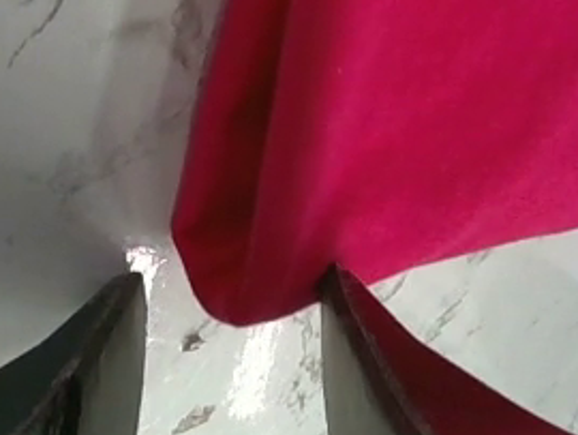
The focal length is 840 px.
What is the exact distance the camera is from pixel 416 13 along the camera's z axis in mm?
135

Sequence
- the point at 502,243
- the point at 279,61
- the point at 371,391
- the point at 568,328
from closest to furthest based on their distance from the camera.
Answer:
1. the point at 371,391
2. the point at 279,61
3. the point at 502,243
4. the point at 568,328

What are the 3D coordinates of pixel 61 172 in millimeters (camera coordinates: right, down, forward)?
(-35, -7, 127)

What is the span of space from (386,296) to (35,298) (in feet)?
0.325

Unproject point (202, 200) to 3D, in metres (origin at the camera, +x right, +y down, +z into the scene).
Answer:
(-0.015, -0.003, 0.144)

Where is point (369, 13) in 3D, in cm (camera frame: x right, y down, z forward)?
(1.2, -3.0, 12.5)

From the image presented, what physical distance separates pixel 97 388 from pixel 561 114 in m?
0.113

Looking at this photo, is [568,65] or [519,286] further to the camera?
[519,286]

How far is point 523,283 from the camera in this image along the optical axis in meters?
0.262

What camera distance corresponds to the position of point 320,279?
147 mm

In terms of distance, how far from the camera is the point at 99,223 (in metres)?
0.138

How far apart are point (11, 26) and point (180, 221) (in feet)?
0.161

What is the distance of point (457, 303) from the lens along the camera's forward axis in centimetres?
23.8

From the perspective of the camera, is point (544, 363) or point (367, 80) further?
point (544, 363)

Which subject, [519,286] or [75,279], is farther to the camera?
[519,286]

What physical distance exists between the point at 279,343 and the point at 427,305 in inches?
2.09

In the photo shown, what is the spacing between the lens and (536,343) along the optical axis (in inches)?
11.66

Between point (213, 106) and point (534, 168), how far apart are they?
73 mm

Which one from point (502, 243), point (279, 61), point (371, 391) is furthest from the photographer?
point (502, 243)

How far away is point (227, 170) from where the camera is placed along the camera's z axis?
0.143 metres

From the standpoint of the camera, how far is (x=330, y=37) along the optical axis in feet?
0.403

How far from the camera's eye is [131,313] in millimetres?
129

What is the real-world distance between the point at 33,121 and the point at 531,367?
23.5cm
